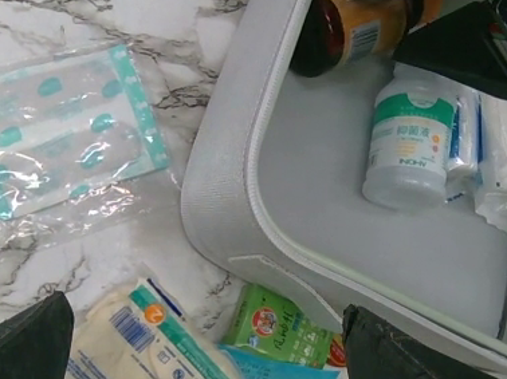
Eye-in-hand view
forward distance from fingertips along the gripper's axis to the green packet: 3 in.
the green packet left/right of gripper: Right.
